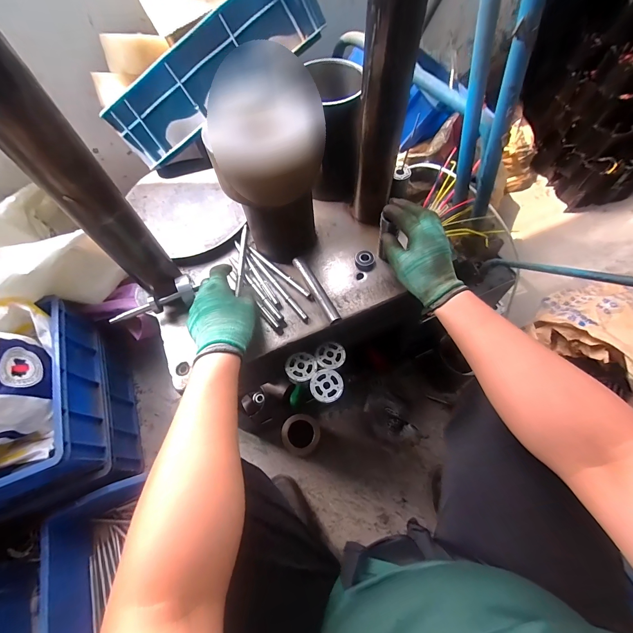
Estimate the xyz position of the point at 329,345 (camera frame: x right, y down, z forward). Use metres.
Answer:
(0.023, 0.049, 0.536)

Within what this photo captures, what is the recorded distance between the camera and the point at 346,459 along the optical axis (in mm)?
815

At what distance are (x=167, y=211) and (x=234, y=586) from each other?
23.76 inches

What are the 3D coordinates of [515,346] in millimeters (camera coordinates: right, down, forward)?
(237, 36, 373)

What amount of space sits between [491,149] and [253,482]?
61.5cm

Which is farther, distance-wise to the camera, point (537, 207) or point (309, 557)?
point (537, 207)

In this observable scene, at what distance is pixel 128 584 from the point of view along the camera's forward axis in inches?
10.02

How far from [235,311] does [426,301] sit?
271 mm

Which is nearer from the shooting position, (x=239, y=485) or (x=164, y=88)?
(x=239, y=485)

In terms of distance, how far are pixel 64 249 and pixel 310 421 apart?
2.288ft

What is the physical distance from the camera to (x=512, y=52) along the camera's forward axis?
40.4 centimetres

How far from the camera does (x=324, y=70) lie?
52.3cm

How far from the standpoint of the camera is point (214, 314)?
42.4cm

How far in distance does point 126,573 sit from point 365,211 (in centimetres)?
57.6

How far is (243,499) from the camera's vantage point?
1.122ft

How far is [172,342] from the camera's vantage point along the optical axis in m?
0.50

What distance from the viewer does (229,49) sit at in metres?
0.55

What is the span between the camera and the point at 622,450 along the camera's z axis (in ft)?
0.98

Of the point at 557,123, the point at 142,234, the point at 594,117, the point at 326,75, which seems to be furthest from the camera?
the point at 557,123

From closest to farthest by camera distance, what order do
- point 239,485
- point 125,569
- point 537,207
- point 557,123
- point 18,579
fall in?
point 125,569 < point 239,485 < point 18,579 < point 557,123 < point 537,207

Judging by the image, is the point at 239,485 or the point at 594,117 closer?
the point at 239,485

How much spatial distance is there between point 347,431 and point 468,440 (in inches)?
17.56

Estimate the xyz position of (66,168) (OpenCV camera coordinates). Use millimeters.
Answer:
(-255, -152, 320)
